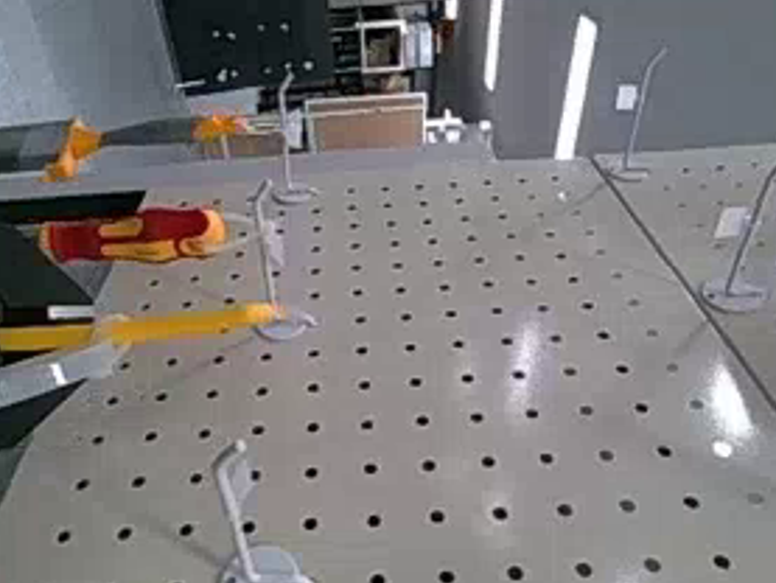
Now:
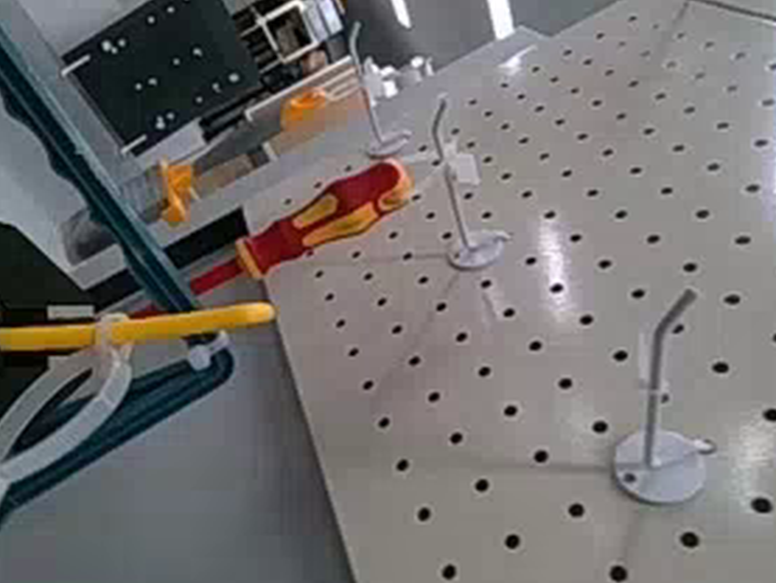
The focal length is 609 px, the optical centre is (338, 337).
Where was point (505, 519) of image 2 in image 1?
[118, 572]
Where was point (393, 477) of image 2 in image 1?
[67, 492]
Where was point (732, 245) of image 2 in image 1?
[466, 417]
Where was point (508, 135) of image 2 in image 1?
[386, 233]
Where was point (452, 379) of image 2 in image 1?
[176, 428]
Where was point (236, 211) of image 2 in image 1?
[136, 193]
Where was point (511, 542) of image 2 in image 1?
out of view
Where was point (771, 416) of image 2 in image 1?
[376, 582]
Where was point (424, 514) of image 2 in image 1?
[64, 536]
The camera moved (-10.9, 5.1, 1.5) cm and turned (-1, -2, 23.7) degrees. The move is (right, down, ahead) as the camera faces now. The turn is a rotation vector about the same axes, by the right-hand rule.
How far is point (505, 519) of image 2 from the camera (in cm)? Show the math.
Same point in image 1: (118, 572)
Lens distortion: small
Without the rotation = (118, 572) rotated by (1, 2, -23.7) degrees = (251, 621)
Disparity in x = 251 - 505 = -254 px
Pixels from centre = 251 - 338 = -87 px
Depth = (focal length * move right - pixels from centre * move ahead) / disparity = (609 * (-10.9) - (-87) * 1.5) / (-254) = (-6638.1 - (-130.5)) / (-254) = -6507.6 / (-254) = 25.6 cm
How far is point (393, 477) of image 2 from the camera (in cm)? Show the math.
Same point in image 1: (67, 492)
Lens distortion: small
Without the rotation = (67, 492) rotated by (1, 2, -23.7) degrees = (174, 569)
Disparity in x = 174 - 393 = -219 px
Pixels from centre = 174 - 338 = -164 px
Depth = (focal length * move right - pixels from centre * move ahead) / disparity = (609 * (-10.9) - (-164) * 1.5) / (-219) = (-6638.1 - (-246)) / (-219) = -6392.1 / (-219) = 29.2 cm
